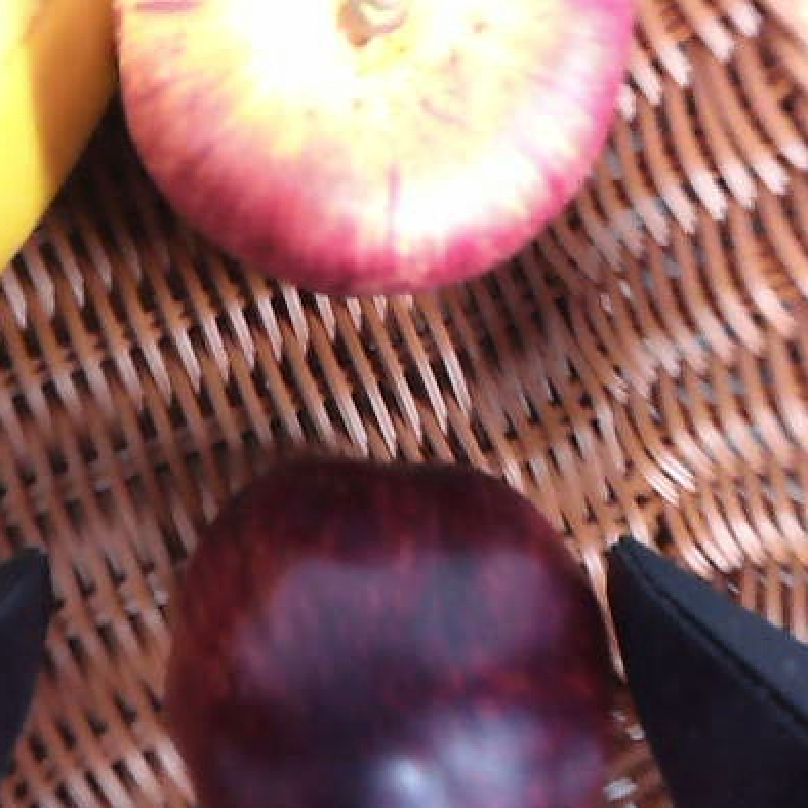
> Taking image rows numbered from the top, is the row of the apple minus the row of the plum positive or negative? Format: JSON
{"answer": "negative"}
> Sweeping your gaze down the frame from its upper edge, which would you notice first, the plum or the apple? Format: JSON
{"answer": "the apple"}
